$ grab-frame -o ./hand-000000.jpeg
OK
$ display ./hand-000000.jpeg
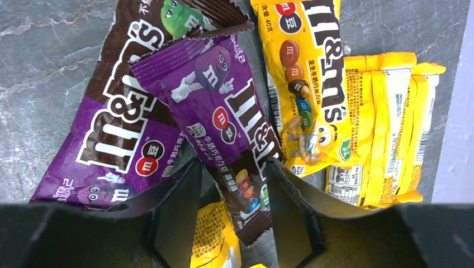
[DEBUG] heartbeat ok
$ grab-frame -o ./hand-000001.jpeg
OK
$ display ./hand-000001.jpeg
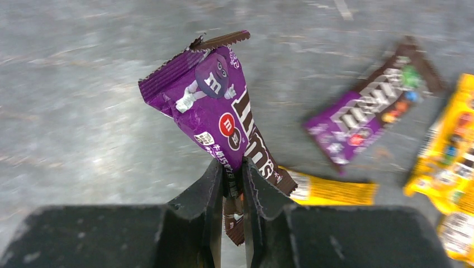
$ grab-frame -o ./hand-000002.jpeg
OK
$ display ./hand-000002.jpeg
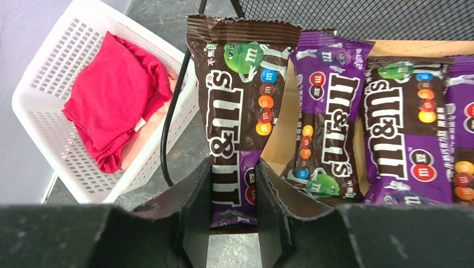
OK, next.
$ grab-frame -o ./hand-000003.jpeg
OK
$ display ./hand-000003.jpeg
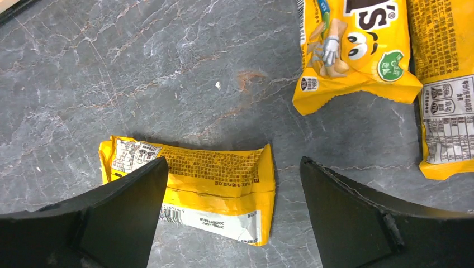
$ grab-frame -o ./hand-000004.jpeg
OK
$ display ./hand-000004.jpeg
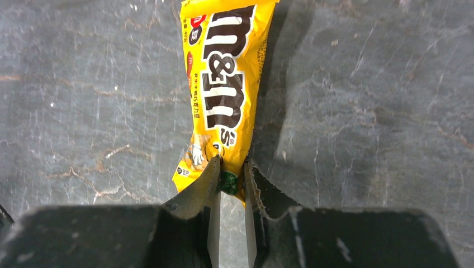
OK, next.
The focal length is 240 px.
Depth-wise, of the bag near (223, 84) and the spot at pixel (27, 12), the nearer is the bag near (223, 84).
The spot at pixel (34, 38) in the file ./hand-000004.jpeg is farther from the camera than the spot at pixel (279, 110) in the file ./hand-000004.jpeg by 0.131 m.
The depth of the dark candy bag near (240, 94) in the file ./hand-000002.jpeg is 0.132 m.
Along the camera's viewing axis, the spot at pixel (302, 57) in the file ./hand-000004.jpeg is 0.152 m out.
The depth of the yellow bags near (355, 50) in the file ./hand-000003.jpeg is 0.125 m.
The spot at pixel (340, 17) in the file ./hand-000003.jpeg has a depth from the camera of 0.121 m.
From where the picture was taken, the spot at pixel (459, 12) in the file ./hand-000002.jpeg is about 0.327 m away.
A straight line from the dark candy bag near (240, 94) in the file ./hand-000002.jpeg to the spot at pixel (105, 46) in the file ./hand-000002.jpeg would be 0.463 m long.
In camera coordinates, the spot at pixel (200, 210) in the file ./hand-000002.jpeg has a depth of 0.092 m.
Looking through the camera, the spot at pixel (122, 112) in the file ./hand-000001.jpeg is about 0.211 m away.
